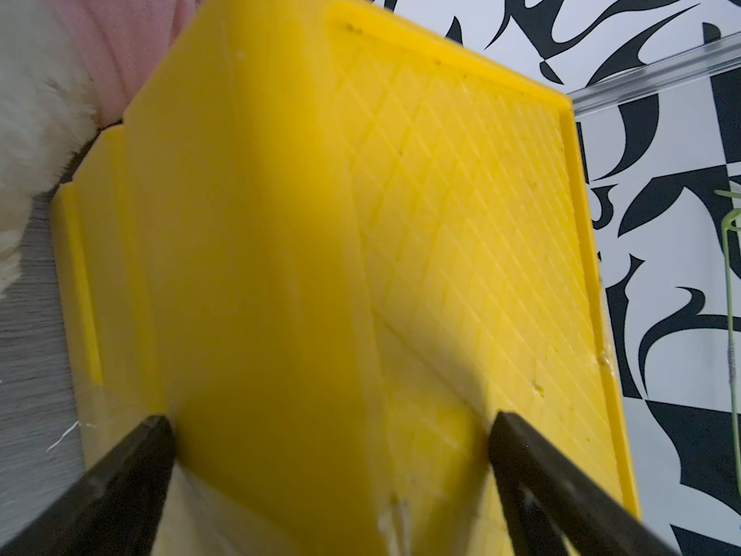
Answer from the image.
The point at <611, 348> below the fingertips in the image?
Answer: no
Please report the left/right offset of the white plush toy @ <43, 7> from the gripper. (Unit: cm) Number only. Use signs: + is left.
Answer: +12.3
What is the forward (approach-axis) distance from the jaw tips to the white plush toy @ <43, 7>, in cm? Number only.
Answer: 12.1
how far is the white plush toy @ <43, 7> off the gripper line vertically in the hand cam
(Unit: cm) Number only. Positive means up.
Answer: +9.6
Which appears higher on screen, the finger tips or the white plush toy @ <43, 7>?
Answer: the white plush toy @ <43, 7>
